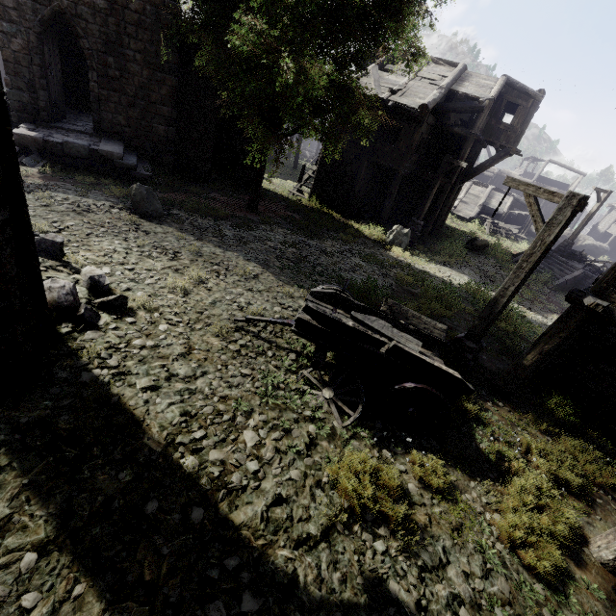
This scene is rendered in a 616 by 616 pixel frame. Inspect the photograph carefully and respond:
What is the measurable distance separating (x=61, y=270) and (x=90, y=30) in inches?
499

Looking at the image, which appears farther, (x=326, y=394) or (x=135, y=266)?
(x=135, y=266)

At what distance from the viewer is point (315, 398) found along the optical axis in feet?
16.5

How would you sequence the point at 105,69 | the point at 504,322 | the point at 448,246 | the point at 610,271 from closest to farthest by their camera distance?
the point at 610,271 < the point at 504,322 < the point at 105,69 < the point at 448,246

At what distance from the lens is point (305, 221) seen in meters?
15.2

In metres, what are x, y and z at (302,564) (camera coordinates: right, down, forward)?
(-0.05, 2.52, 3.02)

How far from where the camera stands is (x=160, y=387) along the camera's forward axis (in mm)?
4285

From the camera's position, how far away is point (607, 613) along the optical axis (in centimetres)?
367

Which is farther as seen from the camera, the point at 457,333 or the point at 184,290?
the point at 457,333

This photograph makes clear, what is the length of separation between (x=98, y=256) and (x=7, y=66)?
11521mm

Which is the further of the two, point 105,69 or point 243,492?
point 105,69

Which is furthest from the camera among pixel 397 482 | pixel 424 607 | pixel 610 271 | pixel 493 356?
pixel 493 356

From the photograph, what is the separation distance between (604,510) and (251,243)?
10.6 meters

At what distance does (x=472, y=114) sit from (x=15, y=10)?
20.9 meters

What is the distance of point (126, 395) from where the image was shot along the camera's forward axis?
4.00m

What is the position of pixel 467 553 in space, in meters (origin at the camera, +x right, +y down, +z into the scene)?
(1.91, 2.95, 3.70)

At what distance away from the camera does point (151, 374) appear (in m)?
4.43

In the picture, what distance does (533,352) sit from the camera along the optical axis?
673cm

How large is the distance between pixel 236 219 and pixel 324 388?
9.59m

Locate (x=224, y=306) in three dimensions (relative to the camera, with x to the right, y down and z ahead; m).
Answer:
(-1.81, -0.03, 6.68)

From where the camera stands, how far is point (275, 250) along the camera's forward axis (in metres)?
10.8

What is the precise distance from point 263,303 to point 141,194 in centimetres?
586

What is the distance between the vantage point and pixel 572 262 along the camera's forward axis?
22031 mm
